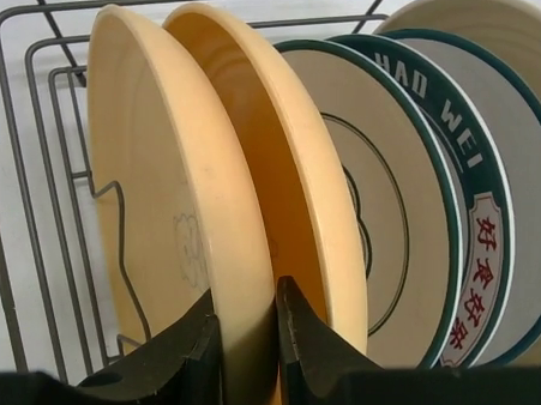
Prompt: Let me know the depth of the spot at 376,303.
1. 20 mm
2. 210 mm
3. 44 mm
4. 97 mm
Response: 2.

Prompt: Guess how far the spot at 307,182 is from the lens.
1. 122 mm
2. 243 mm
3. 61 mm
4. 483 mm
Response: 1.

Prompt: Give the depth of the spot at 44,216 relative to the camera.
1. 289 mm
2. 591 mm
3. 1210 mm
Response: 1.

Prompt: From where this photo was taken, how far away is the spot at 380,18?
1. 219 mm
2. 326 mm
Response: 2.

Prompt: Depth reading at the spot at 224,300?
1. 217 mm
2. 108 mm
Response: 2.

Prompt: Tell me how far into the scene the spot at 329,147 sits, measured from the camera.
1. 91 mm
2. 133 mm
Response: 2.

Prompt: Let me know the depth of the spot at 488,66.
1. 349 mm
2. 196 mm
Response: 2.

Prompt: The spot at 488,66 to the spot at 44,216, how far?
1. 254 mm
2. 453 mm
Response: 1.

